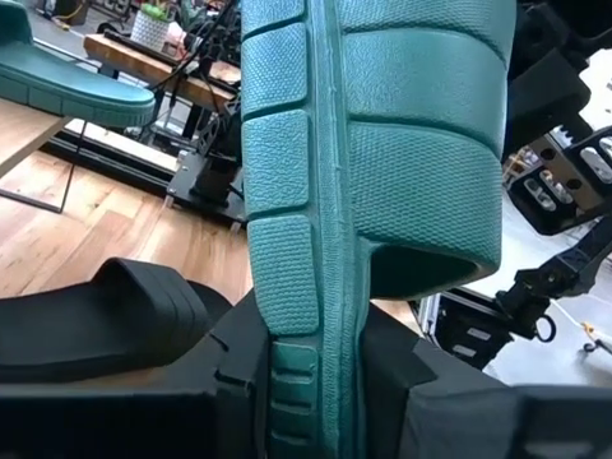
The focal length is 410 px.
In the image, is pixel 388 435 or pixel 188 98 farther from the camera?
pixel 188 98

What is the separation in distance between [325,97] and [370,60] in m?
0.01

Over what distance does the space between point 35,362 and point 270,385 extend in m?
0.27

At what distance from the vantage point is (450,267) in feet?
0.36

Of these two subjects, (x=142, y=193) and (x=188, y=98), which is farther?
(x=188, y=98)

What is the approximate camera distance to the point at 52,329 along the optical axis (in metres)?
0.30

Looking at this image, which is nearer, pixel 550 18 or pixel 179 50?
pixel 550 18

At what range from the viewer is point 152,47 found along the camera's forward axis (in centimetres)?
177.5

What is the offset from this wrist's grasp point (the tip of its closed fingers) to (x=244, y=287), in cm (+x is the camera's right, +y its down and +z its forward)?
(-8.1, 5.5, 42.0)

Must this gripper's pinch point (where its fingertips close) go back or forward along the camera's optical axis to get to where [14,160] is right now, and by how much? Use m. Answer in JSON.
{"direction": "forward", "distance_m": 0.161}

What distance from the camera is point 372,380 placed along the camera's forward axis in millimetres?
70

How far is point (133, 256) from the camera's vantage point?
474 mm

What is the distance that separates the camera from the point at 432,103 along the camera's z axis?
0.09 meters

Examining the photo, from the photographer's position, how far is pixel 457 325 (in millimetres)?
786

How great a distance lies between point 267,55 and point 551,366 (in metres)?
3.57

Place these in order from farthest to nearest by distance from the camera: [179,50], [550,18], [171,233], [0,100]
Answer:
[179,50] → [171,233] → [0,100] → [550,18]

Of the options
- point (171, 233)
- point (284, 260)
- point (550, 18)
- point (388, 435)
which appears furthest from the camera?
point (171, 233)

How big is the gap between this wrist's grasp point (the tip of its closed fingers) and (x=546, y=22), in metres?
0.17

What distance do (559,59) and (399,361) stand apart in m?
0.17

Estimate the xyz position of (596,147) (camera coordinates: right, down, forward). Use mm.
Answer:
(130, -37, 197)

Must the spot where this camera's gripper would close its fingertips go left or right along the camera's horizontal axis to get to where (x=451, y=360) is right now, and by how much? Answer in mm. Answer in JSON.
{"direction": "right", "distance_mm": 23}

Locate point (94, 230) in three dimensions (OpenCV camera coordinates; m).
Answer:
(-0.259, 0.001, 0.484)

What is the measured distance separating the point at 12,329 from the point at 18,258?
0.13 meters

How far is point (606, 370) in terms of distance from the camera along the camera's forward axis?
3433 millimetres

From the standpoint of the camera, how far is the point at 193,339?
0.36 metres

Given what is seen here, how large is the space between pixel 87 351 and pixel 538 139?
0.32 metres

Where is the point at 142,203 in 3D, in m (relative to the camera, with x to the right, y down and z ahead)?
(-0.243, -0.039, 0.592)
